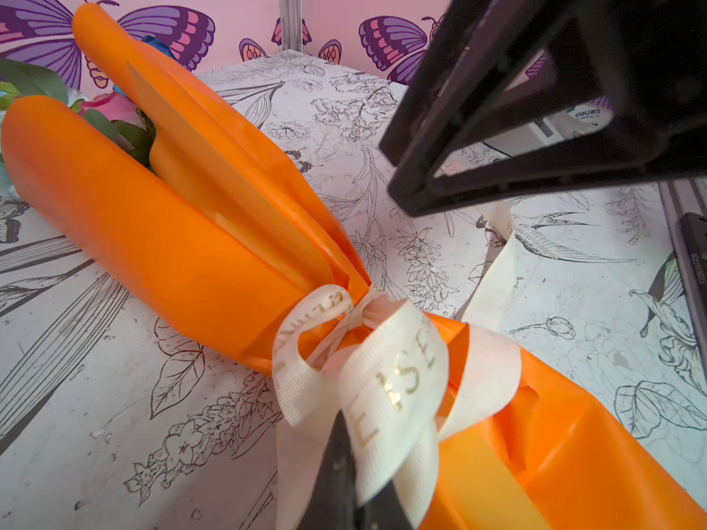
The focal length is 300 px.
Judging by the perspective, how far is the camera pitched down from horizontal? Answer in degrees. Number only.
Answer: 47
